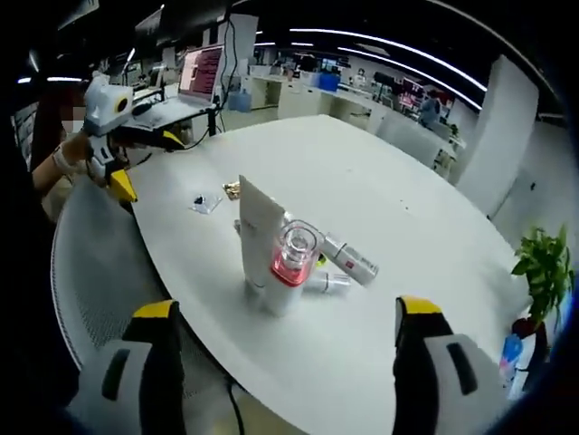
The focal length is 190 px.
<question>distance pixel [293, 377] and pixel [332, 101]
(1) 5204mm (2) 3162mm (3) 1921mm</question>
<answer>2</answer>
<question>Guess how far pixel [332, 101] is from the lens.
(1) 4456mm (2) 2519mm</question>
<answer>2</answer>
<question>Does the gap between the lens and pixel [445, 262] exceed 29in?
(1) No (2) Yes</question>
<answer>1</answer>
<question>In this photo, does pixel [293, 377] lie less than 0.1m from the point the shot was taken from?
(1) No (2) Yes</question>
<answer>1</answer>
